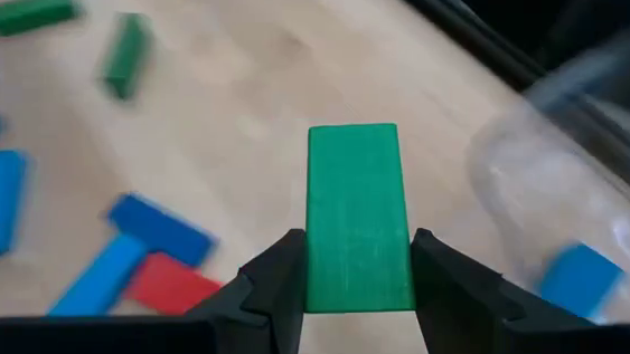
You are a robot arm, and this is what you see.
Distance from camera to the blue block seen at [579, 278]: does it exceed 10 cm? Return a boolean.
True
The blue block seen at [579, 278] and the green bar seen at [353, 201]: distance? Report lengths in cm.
19.4 cm
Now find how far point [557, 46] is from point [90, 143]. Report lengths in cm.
39.9 cm
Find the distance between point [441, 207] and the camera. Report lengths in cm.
26.1 cm
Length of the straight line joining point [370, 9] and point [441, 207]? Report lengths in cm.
21.0 cm
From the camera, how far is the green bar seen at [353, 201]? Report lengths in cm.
10.6 cm
